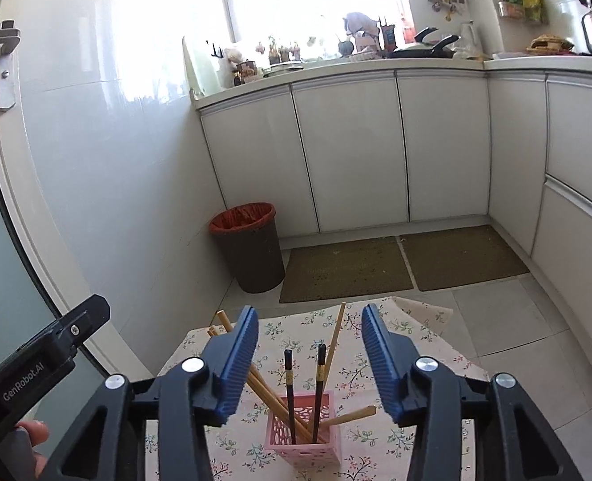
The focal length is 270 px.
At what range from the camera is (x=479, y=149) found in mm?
920

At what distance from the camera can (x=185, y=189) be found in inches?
36.39

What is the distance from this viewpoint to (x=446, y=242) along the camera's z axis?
3.549ft

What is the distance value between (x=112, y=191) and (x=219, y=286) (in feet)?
2.021

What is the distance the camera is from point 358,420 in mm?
328

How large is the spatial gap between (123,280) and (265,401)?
0.532 m

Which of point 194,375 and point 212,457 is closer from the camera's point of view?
point 194,375

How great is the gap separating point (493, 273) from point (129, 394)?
1120mm

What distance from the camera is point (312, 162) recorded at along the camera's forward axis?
1.072m

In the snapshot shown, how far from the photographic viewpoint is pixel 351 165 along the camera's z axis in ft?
3.469

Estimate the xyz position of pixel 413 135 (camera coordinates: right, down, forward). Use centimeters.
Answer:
(45.6, -41.7, 95.2)

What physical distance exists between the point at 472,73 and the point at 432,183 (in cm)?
51.8

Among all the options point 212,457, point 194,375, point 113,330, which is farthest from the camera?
point 113,330

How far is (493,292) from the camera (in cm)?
76.8

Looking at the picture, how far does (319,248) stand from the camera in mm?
1273

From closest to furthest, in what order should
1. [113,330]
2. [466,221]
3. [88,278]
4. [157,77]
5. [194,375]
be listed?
[194,375], [113,330], [88,278], [157,77], [466,221]

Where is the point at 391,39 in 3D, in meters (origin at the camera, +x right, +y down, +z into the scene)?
(0.510, -1.126, 1.158)

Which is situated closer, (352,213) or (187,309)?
(187,309)

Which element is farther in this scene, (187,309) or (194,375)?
(187,309)

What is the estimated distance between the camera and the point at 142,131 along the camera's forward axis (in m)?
0.699

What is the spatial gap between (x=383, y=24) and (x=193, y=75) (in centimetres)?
109.9

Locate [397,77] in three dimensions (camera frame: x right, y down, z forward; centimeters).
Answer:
(37.2, -61.7, 85.1)

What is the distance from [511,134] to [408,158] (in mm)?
445
